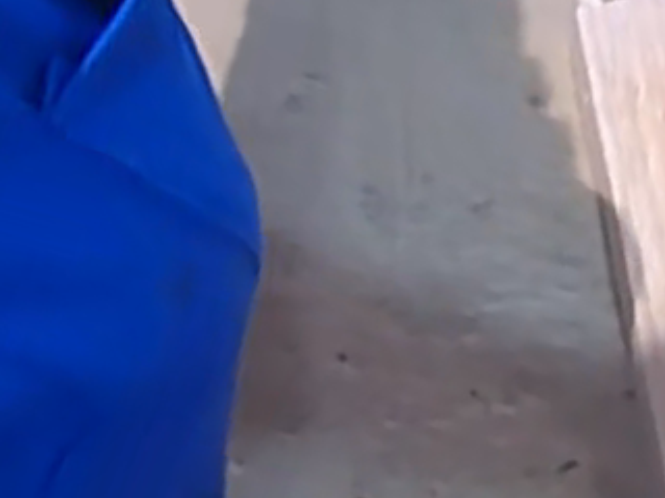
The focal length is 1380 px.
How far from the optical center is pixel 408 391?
509 mm

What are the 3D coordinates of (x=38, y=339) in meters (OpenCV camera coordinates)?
(-0.049, 0.015, 0.253)

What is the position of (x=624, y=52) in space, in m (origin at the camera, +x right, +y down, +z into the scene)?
(0.116, -0.079, 0.546)

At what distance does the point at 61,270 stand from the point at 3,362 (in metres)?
0.020

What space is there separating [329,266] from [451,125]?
0.262 ft

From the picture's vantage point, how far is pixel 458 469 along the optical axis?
1.605ft

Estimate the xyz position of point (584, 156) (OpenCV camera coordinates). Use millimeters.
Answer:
(101, -37, 552)

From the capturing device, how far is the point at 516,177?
1.805ft

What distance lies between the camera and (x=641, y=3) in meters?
0.560

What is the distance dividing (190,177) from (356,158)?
28.4 centimetres

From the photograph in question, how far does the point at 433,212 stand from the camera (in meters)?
0.548

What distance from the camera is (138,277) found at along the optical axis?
0.271 metres

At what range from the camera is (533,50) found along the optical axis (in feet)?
1.901

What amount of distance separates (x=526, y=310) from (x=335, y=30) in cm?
15.7

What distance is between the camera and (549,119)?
561mm

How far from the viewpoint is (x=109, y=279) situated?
0.869ft
